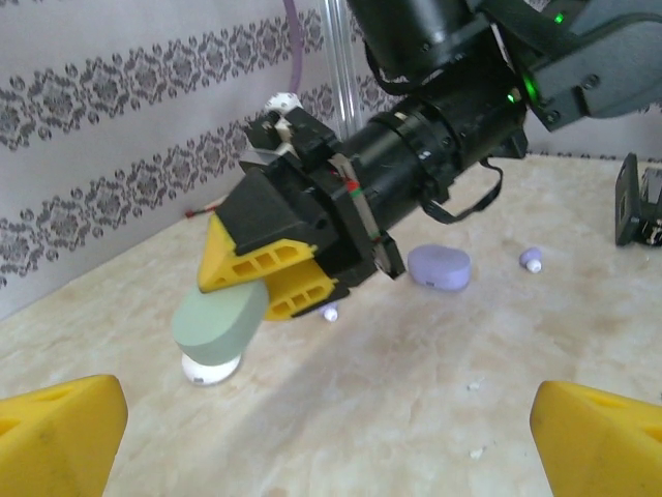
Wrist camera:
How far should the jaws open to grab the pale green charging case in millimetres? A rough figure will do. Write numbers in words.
forty-five millimetres
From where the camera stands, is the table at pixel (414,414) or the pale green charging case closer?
the pale green charging case
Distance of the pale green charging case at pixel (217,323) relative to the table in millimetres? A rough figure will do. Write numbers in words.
one hundred fifty-seven millimetres
